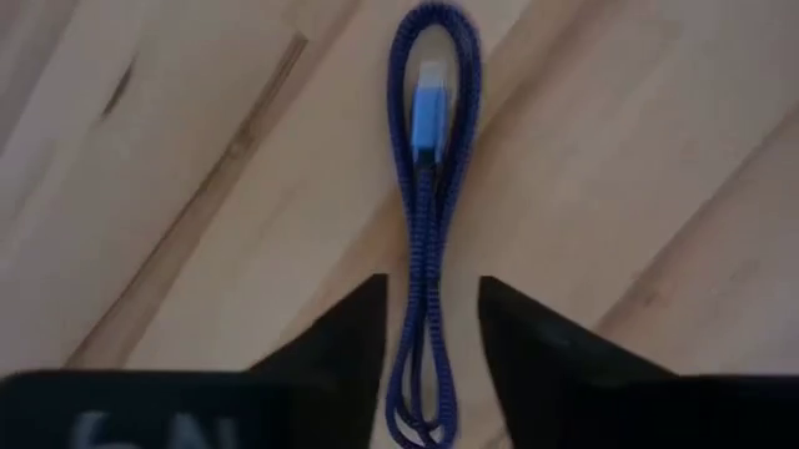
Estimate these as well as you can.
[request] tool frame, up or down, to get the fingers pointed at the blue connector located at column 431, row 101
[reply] Up
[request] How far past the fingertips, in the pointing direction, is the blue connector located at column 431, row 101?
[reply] Roughly 31 millimeters
